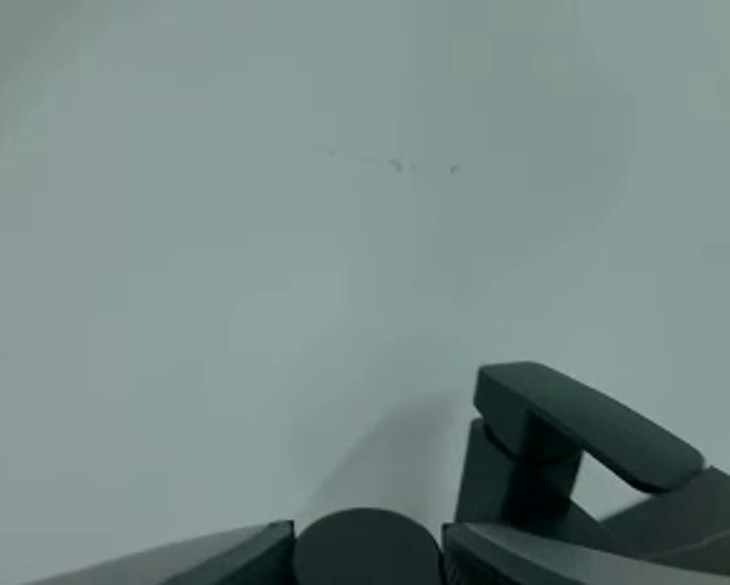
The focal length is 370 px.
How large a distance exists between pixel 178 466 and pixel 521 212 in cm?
22.5

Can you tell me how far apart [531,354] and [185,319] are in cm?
19.3

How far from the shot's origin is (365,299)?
0.591 ft

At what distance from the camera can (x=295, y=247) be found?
0.167 metres

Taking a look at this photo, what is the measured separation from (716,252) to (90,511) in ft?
1.679

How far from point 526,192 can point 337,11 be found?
0.438 feet

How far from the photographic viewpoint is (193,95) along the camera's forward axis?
0.479 ft

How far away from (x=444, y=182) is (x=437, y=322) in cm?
7.1

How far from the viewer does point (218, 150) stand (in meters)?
0.152

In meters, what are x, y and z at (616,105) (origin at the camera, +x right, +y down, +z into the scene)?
(0.165, -0.130, 0.215)

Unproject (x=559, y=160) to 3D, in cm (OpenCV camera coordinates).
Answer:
(11.3, -8.0, 20.5)

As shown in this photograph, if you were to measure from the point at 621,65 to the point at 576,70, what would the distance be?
0.050 meters

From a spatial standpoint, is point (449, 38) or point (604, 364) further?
point (604, 364)

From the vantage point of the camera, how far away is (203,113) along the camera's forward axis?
148 mm

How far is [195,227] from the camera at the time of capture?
0.153 m

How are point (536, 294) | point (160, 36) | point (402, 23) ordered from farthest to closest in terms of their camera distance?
point (536, 294)
point (402, 23)
point (160, 36)

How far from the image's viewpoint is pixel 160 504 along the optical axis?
160mm

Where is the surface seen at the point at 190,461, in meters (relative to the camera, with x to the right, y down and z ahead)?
(-0.087, 0.081, 0.163)

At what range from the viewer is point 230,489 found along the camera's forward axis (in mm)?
171

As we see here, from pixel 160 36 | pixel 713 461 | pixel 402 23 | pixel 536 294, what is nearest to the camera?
pixel 160 36

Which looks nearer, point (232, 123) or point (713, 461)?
point (232, 123)

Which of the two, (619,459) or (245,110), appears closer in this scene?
(619,459)

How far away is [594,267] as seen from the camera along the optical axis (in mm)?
225
